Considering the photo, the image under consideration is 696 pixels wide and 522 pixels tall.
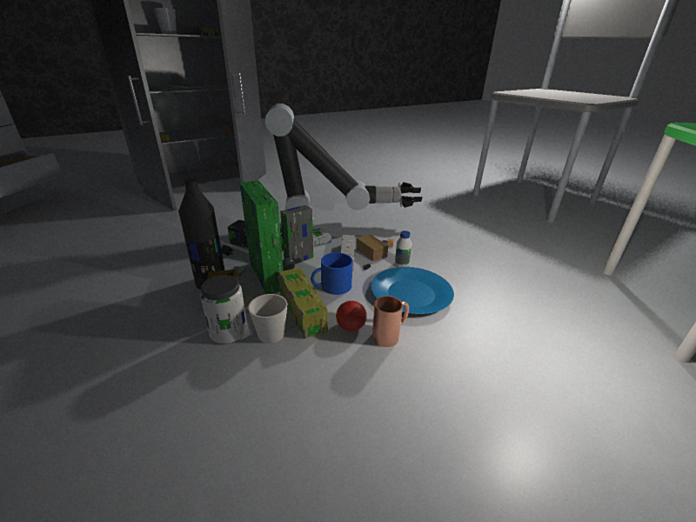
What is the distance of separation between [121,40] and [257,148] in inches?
27.60

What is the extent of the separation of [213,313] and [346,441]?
394mm

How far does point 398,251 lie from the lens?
3.755ft

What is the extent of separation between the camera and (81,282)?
1.060 metres

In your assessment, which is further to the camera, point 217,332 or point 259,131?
point 259,131

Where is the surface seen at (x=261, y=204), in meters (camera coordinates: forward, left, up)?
(0.896, 0.215, 0.139)

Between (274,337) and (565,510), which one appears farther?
(274,337)

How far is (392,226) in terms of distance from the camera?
144.1 cm

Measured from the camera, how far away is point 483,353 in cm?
84.7

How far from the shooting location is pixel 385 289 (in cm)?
105.3

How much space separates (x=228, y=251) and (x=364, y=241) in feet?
1.500

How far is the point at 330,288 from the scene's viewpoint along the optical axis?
40.46 inches

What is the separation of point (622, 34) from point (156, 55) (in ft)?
6.635

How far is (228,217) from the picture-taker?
1478 mm

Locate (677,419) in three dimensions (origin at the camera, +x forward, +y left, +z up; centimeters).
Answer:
(70.4, -64.2, -31.0)

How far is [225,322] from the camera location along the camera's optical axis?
2.686 feet
